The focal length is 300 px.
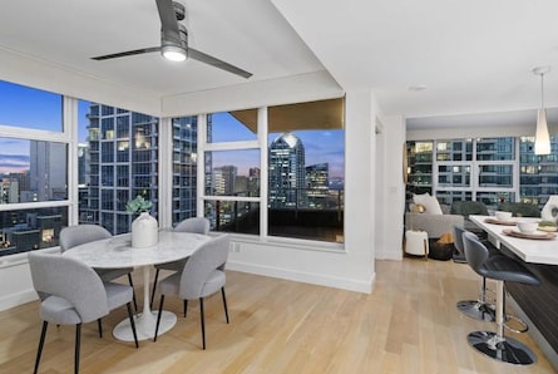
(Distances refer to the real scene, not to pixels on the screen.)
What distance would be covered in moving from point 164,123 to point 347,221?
3.24 meters

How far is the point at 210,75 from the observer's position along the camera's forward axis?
12.2 ft

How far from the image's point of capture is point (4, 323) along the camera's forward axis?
2.81 metres

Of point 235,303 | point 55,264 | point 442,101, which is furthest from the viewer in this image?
point 442,101

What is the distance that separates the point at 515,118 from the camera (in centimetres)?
562

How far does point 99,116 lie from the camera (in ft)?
13.3

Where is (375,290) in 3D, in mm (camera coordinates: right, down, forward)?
(1129, 1188, 3394)

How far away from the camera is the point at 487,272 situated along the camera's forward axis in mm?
2106

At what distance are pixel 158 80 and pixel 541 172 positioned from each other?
7900 mm

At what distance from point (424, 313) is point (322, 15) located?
272 cm

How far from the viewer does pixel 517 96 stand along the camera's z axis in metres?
3.49

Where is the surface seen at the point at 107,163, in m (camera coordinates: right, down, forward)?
(-2.33, -0.33, 4.21)

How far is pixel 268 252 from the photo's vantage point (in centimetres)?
395

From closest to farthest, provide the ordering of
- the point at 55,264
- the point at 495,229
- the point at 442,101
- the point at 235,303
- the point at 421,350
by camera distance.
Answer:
the point at 55,264
the point at 421,350
the point at 495,229
the point at 235,303
the point at 442,101

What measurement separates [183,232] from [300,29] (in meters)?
2.38

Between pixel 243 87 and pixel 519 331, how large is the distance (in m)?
3.86

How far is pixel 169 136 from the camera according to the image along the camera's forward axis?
15.6 feet

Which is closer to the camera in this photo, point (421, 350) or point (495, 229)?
point (421, 350)

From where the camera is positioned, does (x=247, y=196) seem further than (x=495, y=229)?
Yes

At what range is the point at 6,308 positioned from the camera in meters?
3.10

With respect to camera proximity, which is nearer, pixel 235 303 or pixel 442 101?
pixel 235 303

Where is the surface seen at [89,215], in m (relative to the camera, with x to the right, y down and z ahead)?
(-2.40, 0.35, 3.98)

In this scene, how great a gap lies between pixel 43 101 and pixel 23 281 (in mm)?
1965
